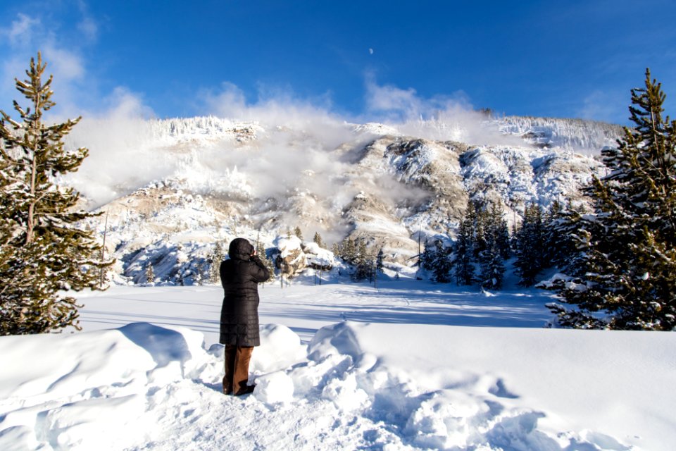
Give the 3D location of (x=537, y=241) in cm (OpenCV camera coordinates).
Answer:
(3010, 239, 5344)

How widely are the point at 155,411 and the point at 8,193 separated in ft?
20.5

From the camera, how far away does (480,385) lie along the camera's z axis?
4.05 m

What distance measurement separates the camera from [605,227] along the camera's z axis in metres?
7.97

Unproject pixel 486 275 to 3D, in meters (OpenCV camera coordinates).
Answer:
(22.39, 7.60, 53.53)

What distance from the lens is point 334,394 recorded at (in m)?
4.16

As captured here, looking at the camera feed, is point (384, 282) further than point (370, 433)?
Yes

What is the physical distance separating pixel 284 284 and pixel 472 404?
71199mm

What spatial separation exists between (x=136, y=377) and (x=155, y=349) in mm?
780

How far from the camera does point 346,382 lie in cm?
430

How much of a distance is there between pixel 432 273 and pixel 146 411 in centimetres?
7653

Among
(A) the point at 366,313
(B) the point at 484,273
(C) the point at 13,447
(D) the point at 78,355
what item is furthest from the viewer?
(B) the point at 484,273

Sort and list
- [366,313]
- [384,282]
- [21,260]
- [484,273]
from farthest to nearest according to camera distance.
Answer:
1. [384,282]
2. [484,273]
3. [366,313]
4. [21,260]

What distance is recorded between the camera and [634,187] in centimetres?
818

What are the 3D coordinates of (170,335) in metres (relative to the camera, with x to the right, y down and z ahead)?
(-2.69, 1.77, 5.70)

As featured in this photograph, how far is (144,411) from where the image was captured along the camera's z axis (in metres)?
3.83

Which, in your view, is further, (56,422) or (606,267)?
(606,267)

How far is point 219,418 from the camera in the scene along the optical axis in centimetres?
378

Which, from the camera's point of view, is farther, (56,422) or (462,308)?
(462,308)

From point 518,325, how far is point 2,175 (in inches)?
743

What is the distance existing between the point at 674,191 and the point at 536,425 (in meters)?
7.09

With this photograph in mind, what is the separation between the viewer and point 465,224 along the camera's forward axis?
70.2m

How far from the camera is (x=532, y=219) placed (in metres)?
58.4
